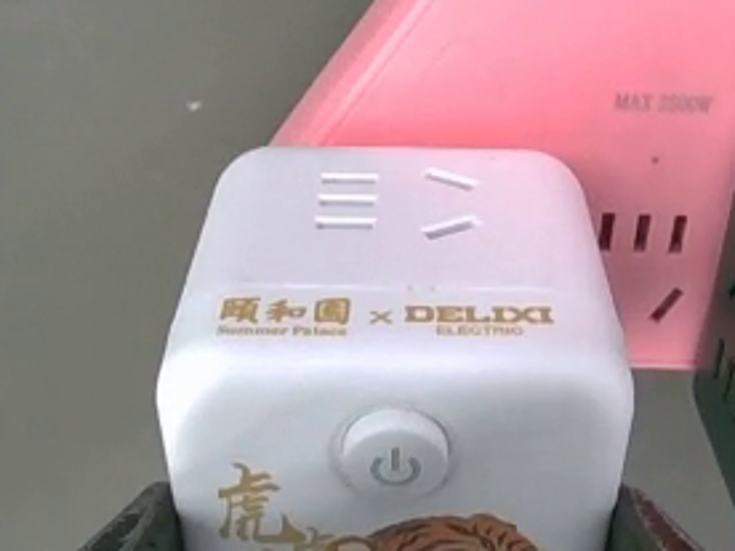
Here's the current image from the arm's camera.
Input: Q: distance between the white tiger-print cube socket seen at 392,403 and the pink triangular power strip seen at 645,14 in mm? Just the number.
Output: 78
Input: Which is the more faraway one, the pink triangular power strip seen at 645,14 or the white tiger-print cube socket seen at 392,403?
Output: pink triangular power strip
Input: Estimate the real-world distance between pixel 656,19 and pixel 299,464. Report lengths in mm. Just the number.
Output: 88
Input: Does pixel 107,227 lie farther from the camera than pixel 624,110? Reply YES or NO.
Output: YES.
